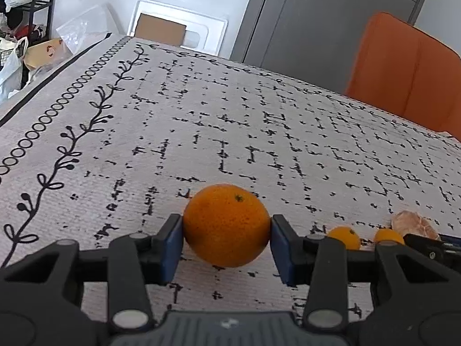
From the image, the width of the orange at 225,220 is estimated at 4 cm.
